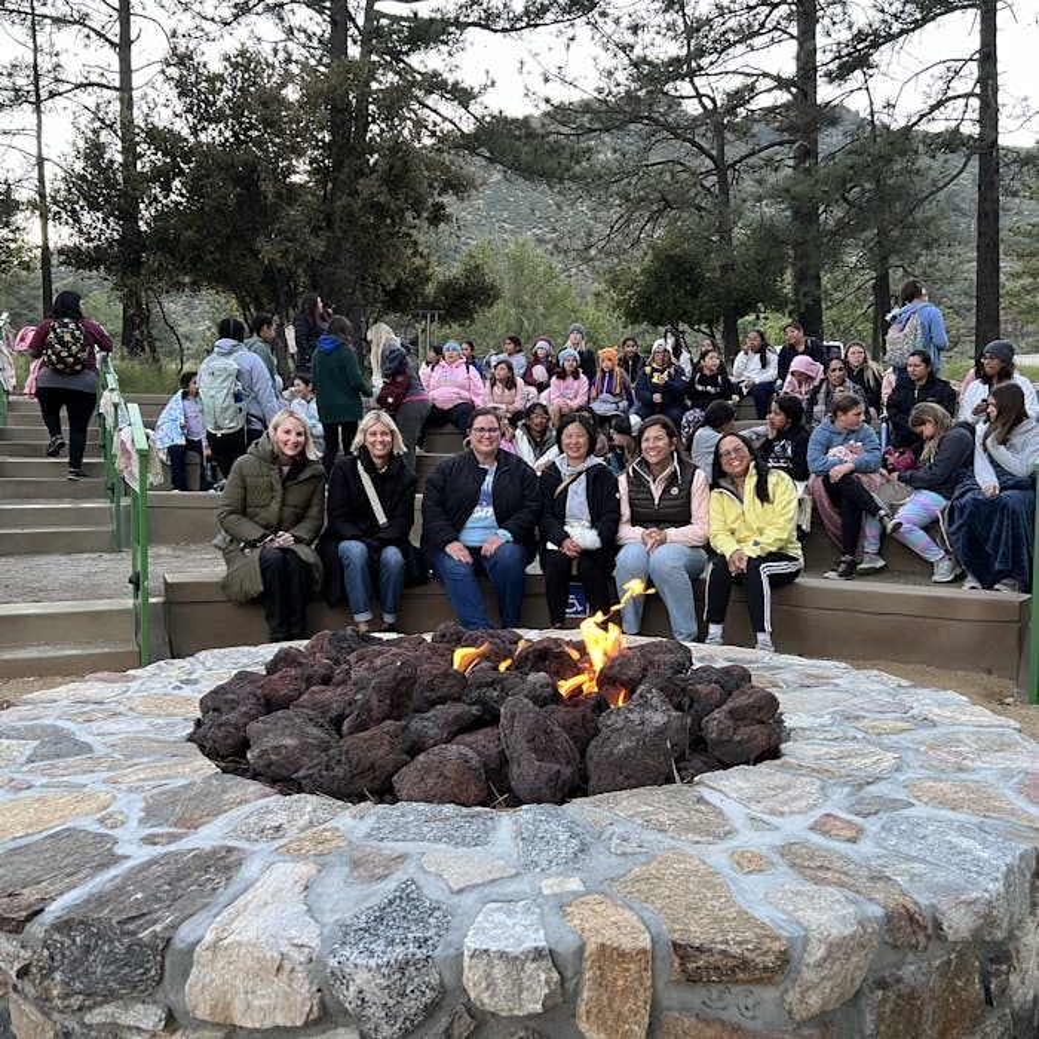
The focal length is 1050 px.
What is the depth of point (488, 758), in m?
2.893
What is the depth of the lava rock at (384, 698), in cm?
317.8
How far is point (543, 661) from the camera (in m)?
3.678
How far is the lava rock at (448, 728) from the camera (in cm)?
306.4
